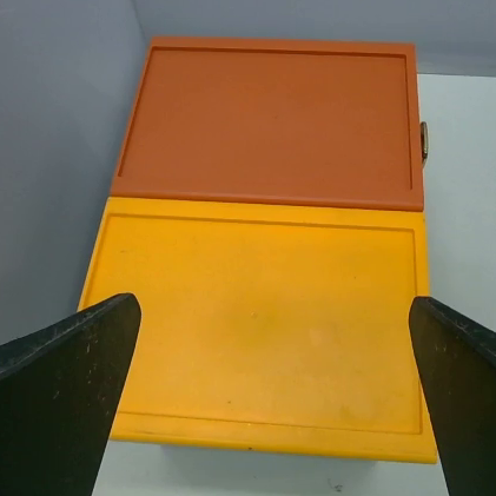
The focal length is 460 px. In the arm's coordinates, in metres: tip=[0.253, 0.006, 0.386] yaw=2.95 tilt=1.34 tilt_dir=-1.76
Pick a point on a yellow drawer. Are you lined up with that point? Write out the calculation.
Yellow drawer: at (273, 346)
Spot straight below the gripper: (287, 384)
Error right in the picture ≈ -0.009 m
Error up in the picture ≈ 0.024 m
Picture right, in the arm's axes = (cos(yaw), sin(yaw)) = (cos(2.95), sin(2.95)) = (-0.982, 0.190)
Picture up, in the arm's axes = (-sin(yaw), cos(yaw)) = (-0.190, -0.982)
Move = error right × picture right + error up × picture up = -0.009 × (-0.982, 0.190) + 0.024 × (-0.190, -0.982) = (0.004, -0.025) m
New position = tip + move = (0.253, 0.006) + (0.004, -0.025) = (0.257, -0.019) m
Distance to move = √(0.004² + (-0.025)²) = 0.025 m
Lined up (within 0.02 m)? 0.025 ≥ 0.02, so no
